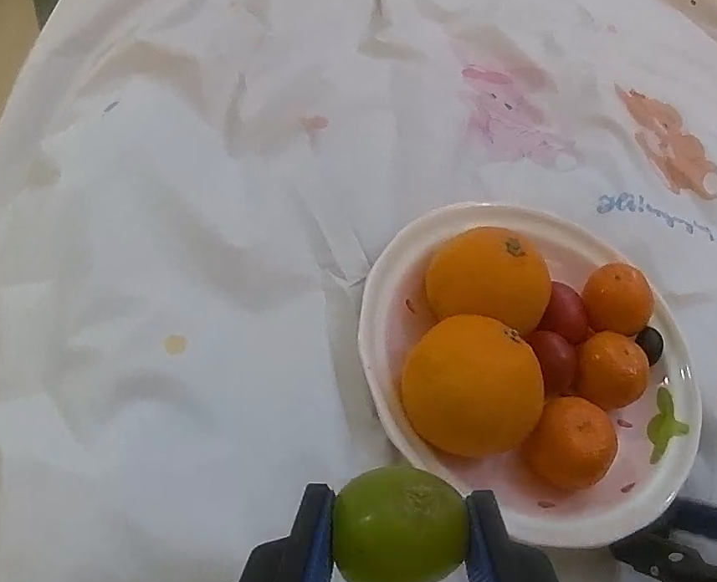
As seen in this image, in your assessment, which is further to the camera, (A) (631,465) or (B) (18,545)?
(A) (631,465)

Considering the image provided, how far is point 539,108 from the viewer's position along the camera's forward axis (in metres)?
0.392

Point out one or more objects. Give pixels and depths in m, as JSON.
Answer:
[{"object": "green fruit", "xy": [398, 541], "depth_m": 0.102}, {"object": "plate", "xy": [571, 518], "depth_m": 0.199}, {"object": "white printed cloth", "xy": [194, 272], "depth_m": 0.244}]

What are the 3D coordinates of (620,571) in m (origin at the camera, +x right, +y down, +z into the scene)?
(0.126, 0.132, 0.197)

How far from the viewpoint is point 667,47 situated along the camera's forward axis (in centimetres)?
51.9

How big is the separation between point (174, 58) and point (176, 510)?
288mm

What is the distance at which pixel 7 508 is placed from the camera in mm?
164

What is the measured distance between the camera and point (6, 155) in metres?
0.274

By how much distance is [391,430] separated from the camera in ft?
0.663

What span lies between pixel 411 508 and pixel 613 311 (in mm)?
203

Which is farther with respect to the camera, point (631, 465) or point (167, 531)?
point (631, 465)

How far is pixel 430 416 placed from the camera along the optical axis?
7.86 inches

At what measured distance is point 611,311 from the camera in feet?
0.846

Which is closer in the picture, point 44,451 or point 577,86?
point 44,451

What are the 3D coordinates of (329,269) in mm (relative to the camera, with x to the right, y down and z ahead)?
(-15, -11, 261)

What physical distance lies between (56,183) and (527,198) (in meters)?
0.293

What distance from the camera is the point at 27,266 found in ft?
0.765

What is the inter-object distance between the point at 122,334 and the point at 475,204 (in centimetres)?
20.1
